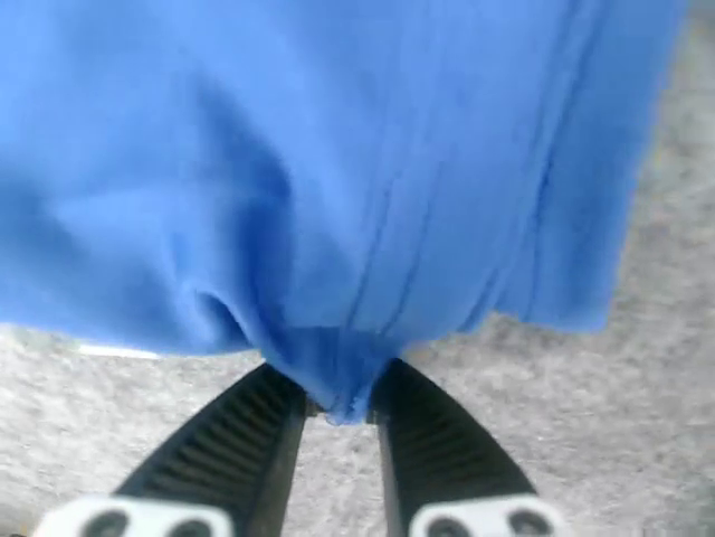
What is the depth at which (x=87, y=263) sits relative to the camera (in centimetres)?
10.7

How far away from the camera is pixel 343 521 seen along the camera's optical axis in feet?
0.589

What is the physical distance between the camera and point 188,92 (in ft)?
0.273

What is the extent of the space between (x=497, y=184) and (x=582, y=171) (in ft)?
0.043

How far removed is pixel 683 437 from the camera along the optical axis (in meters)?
0.124

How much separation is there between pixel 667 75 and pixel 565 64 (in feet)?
0.047

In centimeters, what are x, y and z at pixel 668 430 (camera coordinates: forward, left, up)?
(12.3, -7.3, -3.9)

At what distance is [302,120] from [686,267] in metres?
0.073

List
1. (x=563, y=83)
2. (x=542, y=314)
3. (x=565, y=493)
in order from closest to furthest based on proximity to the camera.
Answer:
(x=563, y=83)
(x=542, y=314)
(x=565, y=493)

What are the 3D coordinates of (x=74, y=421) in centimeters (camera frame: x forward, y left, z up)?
(16.1, 9.4, -4.8)

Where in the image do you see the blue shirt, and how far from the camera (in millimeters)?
(336, 190), 88 millimeters

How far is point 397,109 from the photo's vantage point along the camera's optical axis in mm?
78

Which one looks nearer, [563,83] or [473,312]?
[563,83]

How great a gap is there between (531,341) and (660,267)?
0.030 m

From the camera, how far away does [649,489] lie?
14.1 centimetres

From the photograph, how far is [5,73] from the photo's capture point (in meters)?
0.085

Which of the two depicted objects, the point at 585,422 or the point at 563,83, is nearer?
the point at 563,83

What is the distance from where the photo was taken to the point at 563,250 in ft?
0.288
